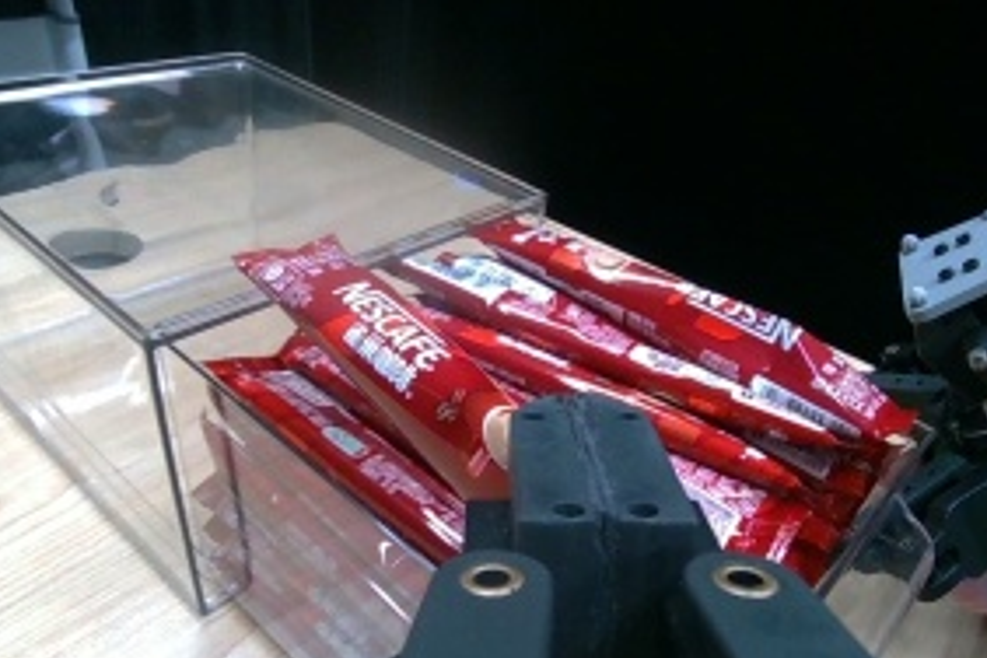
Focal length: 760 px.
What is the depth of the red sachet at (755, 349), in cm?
23.4
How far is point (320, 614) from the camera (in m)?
0.21
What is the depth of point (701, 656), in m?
0.07
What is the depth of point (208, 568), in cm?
23.9
